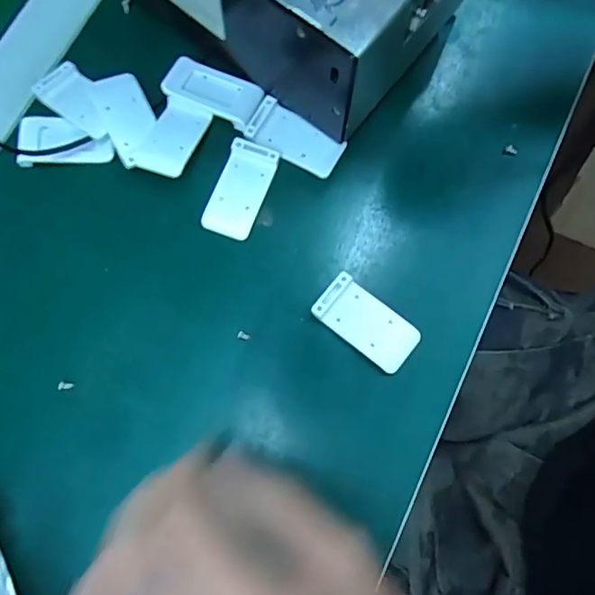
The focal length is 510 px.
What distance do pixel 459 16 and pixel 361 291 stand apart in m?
0.19

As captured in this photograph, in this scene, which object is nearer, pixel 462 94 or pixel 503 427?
pixel 462 94

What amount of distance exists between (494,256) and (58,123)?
0.27m

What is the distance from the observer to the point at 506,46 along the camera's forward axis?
12.72 inches

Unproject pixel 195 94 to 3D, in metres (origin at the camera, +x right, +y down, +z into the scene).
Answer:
(-0.060, -0.119, 0.296)

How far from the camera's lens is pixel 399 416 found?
27.6 cm

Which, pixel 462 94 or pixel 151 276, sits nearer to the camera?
pixel 151 276

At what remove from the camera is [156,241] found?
0.28 m

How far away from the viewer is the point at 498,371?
0.36 metres

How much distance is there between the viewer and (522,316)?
0.36 meters

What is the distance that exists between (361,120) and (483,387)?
0.663 ft

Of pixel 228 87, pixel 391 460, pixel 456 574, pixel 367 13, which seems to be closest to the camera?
pixel 367 13

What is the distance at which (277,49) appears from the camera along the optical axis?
0.946 feet

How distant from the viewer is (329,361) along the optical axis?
0.28m

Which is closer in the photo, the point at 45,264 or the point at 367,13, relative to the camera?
the point at 367,13

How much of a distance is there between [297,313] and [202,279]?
2.24 inches

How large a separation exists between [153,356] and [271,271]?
0.262 ft

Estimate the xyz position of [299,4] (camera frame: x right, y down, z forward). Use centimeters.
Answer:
(0.1, -13.1, 22.7)

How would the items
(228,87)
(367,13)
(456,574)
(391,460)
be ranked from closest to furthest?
(367,13) → (391,460) → (228,87) → (456,574)

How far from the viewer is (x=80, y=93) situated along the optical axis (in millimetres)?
297

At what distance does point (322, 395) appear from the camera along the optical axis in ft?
0.93

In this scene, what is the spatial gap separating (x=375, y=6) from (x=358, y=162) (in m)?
0.09

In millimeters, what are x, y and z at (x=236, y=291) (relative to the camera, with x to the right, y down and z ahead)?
(-34, -3, 285)
